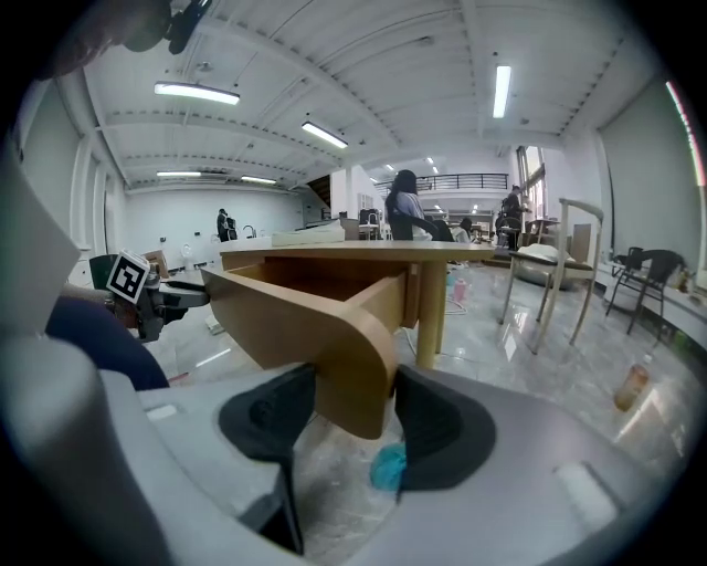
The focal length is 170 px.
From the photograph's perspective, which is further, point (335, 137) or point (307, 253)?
point (335, 137)

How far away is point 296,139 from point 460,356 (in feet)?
15.880

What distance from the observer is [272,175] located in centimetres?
449.6

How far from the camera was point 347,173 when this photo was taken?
14.618 feet

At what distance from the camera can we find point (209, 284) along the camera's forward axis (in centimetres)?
24.0

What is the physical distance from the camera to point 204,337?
0.748m

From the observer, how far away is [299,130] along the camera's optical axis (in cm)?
280.2

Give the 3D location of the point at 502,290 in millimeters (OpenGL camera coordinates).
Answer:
(1500, -82, -1385)

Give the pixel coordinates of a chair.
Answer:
(563, 265)

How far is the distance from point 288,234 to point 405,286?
0.425m

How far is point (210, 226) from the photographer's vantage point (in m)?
4.112

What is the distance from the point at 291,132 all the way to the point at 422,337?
14.732ft

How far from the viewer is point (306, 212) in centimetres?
591.1

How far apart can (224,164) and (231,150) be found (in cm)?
57.5

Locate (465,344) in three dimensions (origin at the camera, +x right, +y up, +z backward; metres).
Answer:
(0.521, -0.294, -0.680)

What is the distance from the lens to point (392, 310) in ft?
0.691

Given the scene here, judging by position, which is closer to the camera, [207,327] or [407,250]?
[407,250]

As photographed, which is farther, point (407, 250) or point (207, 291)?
point (207, 291)
